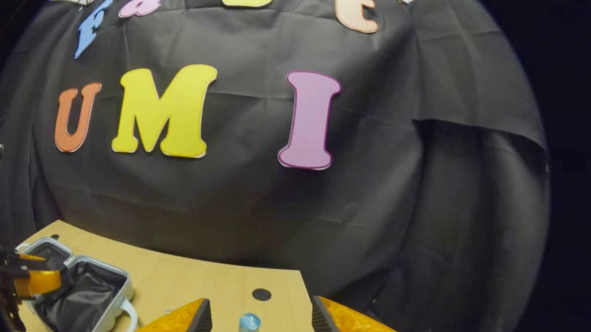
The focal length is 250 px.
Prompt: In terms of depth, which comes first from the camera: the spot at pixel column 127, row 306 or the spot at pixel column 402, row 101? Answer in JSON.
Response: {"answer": "spot at pixel column 127, row 306"}

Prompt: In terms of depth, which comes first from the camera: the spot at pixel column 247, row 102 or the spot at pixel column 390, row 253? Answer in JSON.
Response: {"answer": "spot at pixel column 247, row 102"}

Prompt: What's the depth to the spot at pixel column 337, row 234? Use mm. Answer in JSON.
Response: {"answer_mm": 740}

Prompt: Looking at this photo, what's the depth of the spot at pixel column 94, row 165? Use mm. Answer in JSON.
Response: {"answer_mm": 619}

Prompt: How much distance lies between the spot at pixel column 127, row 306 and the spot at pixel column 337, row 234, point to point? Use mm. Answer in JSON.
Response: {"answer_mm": 659}

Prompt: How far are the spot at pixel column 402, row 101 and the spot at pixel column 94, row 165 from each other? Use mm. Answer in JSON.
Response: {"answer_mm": 1138}

